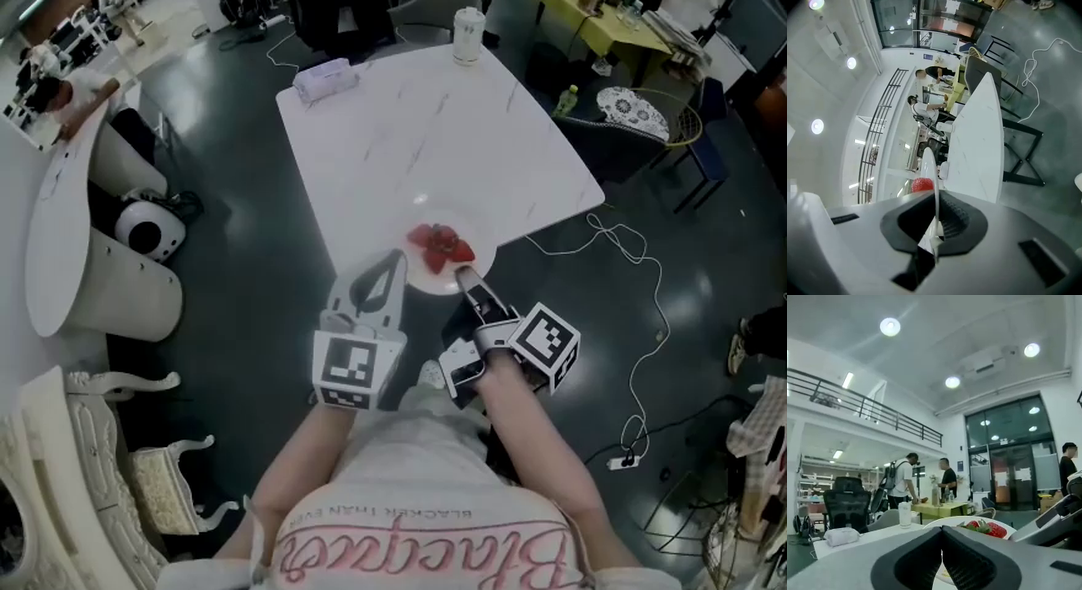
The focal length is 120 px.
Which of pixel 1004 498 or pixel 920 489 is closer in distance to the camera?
pixel 1004 498

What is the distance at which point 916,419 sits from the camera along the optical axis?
208.92 inches

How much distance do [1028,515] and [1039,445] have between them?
263.6 centimetres

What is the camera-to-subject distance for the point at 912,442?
14.579 ft

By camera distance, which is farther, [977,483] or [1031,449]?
[977,483]

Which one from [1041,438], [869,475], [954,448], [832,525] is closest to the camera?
[832,525]

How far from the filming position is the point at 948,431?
6268mm

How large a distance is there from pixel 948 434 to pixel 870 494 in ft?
17.25

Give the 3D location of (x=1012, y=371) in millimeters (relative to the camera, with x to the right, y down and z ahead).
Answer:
(3060, -3009, 4304)

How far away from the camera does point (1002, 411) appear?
5.13 m

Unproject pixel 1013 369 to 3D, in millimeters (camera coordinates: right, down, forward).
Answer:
(3092, -3051, 4223)

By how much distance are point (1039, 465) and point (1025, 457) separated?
597mm

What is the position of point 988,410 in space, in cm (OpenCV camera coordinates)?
(250.7, -156.9, 555.4)

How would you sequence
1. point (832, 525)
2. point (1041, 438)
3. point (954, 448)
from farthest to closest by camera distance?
1. point (954, 448)
2. point (1041, 438)
3. point (832, 525)

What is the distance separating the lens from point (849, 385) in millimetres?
5059

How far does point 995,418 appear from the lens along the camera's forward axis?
523.5cm

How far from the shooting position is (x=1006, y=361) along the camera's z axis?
4007 mm

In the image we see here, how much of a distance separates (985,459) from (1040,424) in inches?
105.67

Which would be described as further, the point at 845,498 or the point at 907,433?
the point at 907,433

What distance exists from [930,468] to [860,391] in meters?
5.21

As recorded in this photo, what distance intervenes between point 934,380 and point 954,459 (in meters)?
3.59

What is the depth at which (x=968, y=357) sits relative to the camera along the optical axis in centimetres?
402.6

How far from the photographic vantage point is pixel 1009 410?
16.263 feet
